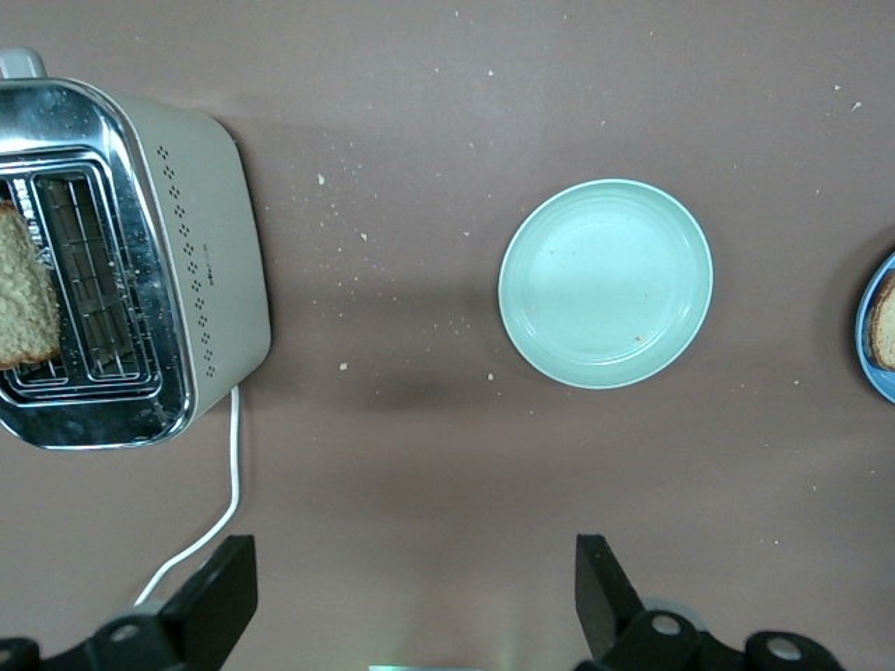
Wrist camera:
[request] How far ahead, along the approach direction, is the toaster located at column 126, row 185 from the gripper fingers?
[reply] approx. 18.4cm
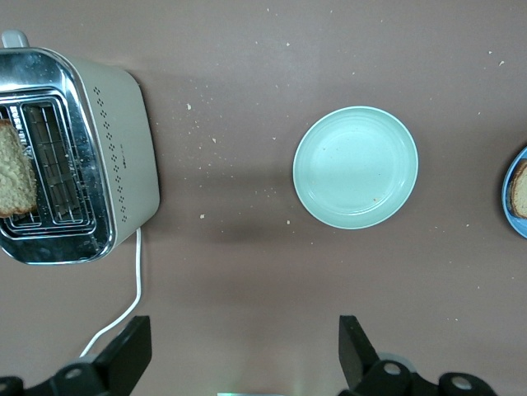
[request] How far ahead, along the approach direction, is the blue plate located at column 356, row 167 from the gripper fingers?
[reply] approx. 36.7cm
